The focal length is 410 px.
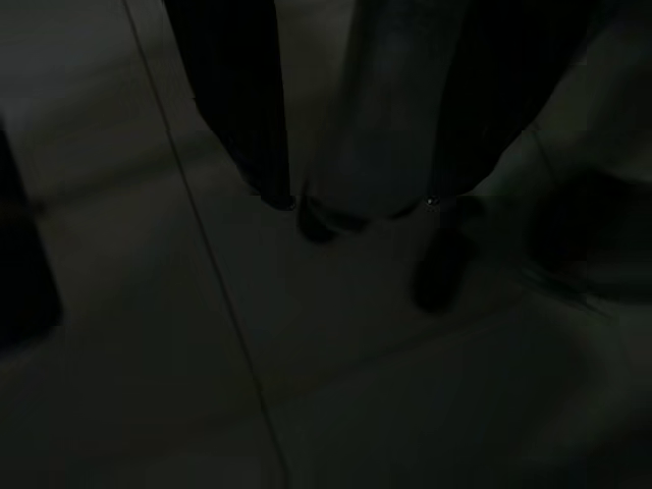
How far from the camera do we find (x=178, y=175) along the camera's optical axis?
64.0 centimetres

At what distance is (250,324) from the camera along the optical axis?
0.622 metres

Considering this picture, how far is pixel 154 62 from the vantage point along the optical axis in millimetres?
659

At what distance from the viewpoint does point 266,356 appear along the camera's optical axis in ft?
2.035

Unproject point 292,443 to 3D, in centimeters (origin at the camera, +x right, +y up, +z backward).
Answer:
(-5.1, -29.2, -61.4)

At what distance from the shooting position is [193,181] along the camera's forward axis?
0.640 m

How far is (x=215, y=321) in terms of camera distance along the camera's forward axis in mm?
621

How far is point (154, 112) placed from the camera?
2.132ft

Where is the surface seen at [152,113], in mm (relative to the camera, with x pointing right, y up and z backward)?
(-280, 221, -650)

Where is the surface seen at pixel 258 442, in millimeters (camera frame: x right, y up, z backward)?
(-103, -289, -612)

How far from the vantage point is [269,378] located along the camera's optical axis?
618 millimetres

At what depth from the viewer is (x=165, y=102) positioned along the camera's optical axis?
0.652 metres
